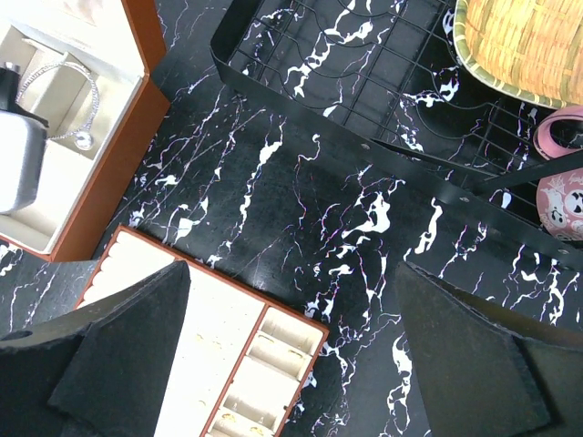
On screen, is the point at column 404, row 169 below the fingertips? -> No.
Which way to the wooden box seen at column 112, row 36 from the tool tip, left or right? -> Left.
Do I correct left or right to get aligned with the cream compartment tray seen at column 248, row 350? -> Left.
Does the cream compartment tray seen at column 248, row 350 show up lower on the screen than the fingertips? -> Yes.
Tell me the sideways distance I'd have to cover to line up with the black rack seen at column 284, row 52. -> 0.008 m to the left.
